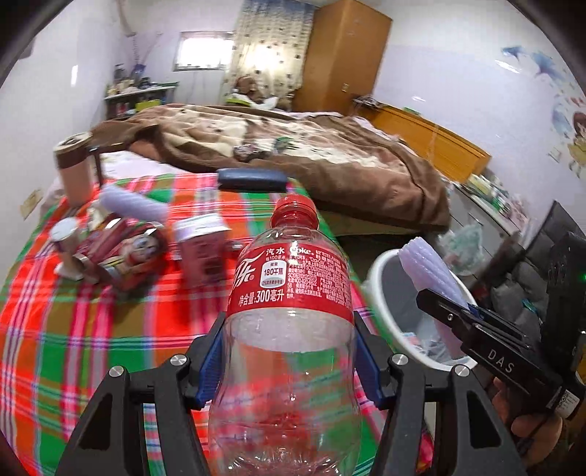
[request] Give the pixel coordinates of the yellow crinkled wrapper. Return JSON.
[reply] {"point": null}
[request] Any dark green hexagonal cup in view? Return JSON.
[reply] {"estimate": false}
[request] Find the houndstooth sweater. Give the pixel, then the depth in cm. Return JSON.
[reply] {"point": null, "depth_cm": null}
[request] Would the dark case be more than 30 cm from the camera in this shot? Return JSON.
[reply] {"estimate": true}
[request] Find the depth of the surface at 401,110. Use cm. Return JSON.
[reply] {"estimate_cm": 140.2}
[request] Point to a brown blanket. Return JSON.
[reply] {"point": [311, 153]}
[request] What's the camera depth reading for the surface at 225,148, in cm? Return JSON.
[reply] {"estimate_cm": 75.0}
